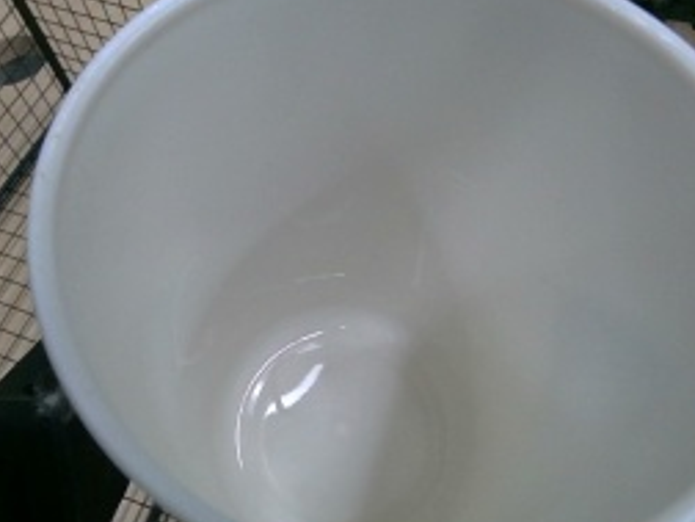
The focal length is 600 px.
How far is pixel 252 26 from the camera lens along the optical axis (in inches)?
2.48

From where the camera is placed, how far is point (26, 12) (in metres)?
0.334

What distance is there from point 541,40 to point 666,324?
33 mm

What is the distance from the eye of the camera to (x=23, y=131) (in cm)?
37.2

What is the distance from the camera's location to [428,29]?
0.067m

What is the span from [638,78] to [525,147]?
0.016 metres

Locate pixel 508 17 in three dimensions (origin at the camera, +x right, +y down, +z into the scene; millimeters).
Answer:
(17, -25, 64)

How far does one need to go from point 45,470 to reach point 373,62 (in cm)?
6.2

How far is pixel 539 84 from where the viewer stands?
6.8cm

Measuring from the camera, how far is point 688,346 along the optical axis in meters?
0.063

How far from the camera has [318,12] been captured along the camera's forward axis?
0.213ft

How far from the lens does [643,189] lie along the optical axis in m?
0.066

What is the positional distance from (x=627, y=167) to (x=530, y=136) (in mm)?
12

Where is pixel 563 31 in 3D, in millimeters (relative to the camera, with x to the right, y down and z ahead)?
(22, -23, 63)

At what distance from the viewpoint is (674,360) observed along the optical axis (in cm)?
6.5

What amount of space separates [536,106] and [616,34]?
1.2 cm

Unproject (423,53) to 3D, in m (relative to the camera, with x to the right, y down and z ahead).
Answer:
(0.009, -0.024, 0.070)
